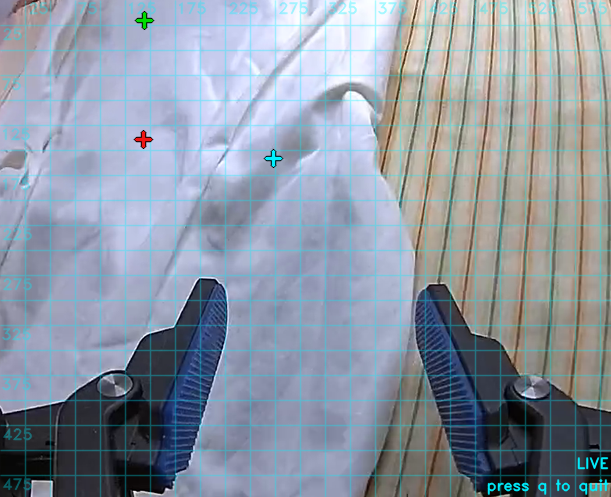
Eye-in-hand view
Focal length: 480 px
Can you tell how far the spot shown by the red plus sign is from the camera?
23.2 cm
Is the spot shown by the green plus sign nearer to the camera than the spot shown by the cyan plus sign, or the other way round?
The spot shown by the cyan plus sign
